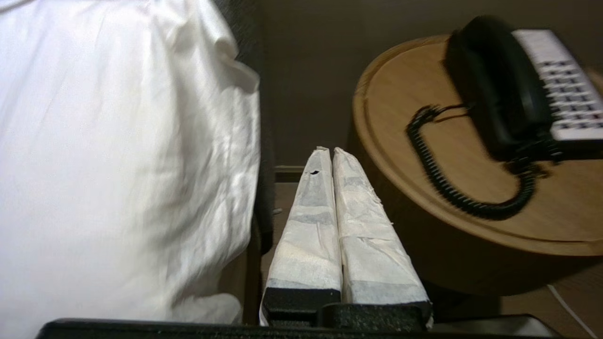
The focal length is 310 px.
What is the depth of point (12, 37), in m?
0.266
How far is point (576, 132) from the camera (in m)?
0.364
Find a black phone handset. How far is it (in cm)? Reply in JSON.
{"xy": [499, 84], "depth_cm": 37.7}
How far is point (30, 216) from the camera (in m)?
0.227
